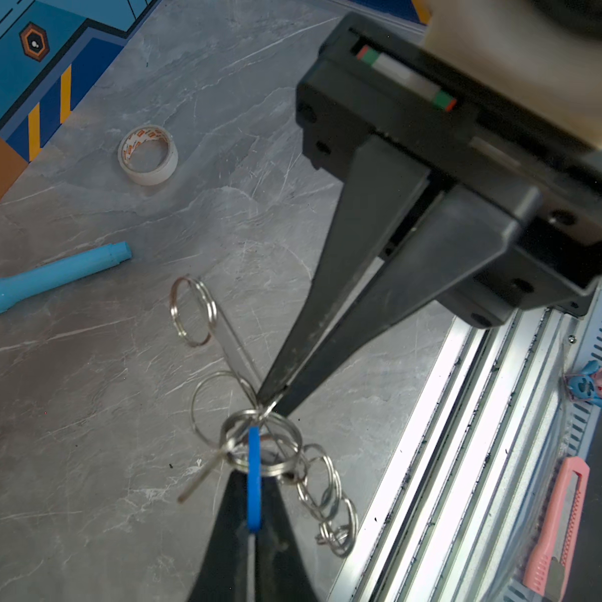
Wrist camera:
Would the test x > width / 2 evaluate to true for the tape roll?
No
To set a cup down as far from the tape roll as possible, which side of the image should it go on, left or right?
Right
